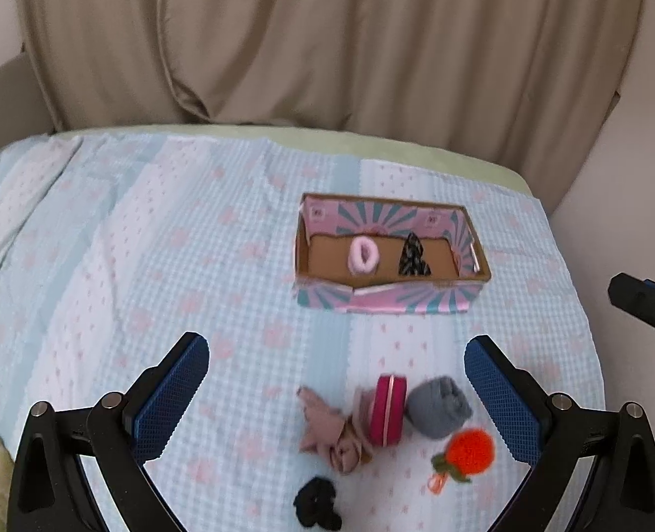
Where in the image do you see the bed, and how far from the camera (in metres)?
[89, 253], 0.521 metres

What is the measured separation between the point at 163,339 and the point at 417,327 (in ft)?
1.414

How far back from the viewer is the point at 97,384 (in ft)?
1.250

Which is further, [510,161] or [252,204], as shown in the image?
[510,161]

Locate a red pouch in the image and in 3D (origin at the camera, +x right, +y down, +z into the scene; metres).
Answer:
(388, 409), at (0.077, 0.188, 0.361)

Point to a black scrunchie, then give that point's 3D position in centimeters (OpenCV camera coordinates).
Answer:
(317, 502), at (-1.6, 31.3, 31.3)

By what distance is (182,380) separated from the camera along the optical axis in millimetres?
91

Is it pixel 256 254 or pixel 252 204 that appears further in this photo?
pixel 252 204

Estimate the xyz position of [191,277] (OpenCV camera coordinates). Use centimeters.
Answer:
(-24.9, 2.2, 52.2)

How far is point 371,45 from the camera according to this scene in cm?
65.6

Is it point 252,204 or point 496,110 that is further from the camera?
point 496,110

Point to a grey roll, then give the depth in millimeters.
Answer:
(438, 408), 361 millimeters

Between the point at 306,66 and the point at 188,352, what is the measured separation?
809 mm

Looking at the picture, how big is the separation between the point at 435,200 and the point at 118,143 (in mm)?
947

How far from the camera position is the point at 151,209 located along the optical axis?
603mm

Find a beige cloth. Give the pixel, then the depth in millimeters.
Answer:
[332, 430], 348 millimeters

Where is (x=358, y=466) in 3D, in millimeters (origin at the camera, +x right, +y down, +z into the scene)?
(41, 286, 365)

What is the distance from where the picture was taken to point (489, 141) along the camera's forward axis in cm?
82.4

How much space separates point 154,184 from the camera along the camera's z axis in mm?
650

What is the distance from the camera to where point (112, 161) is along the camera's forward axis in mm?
695

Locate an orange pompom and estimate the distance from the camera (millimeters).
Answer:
(470, 449), 333 millimeters

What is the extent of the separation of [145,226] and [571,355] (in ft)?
3.089

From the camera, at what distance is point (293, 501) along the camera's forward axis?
328mm
